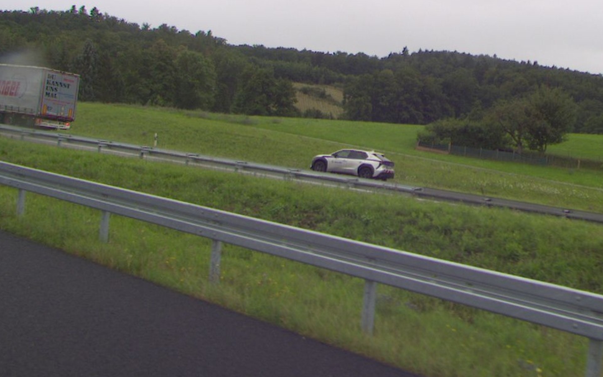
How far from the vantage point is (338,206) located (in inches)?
413

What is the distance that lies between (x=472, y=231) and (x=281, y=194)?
373cm

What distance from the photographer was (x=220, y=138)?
47.9 m

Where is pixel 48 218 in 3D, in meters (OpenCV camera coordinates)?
(-3.45, 0.39, 9.11)

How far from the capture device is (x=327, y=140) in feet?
157

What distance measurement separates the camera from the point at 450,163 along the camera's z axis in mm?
42573

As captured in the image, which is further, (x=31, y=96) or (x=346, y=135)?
(x=346, y=135)

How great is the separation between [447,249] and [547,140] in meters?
50.3

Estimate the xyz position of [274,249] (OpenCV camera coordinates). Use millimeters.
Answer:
(-244, 563, 6099)

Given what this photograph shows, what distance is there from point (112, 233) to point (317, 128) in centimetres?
5239

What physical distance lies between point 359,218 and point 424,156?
39.8 m

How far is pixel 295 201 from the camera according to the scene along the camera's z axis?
10.9 meters

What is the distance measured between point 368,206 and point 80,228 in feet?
14.4

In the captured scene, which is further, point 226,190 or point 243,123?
point 243,123

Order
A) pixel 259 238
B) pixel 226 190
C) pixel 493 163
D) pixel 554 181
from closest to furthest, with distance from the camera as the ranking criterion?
pixel 259 238
pixel 226 190
pixel 554 181
pixel 493 163

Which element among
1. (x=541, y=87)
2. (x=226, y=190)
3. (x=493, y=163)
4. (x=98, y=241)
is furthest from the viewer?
(x=541, y=87)

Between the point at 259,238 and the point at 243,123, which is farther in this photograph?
the point at 243,123

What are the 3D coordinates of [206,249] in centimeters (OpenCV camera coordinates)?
(-125, 78, 859)

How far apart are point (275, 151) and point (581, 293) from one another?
37.4m

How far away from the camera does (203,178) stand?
41.5 ft

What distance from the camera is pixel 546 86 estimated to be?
5482 centimetres

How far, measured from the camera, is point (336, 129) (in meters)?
61.3

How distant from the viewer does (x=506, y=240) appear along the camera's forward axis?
867cm
